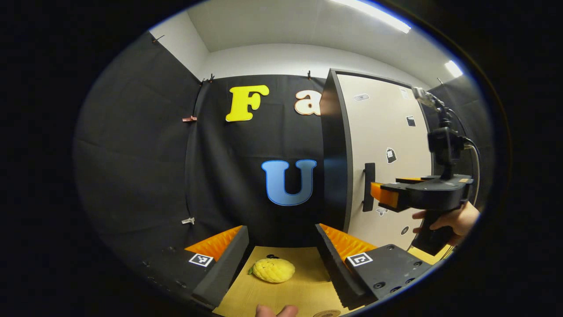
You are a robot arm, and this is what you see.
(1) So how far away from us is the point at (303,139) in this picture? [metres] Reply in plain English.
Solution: 0.782 meters, roughly.
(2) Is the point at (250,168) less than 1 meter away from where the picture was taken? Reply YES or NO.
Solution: YES
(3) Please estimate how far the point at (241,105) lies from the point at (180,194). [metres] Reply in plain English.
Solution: About 0.703 meters.
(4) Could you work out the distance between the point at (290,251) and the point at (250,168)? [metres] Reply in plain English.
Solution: Somewhere around 0.611 meters.
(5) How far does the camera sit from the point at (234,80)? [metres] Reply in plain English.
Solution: The depth is 0.809 meters.
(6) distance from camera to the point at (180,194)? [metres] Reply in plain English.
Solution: I'd say 0.609 meters.
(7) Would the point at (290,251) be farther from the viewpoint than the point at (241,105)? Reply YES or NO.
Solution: NO
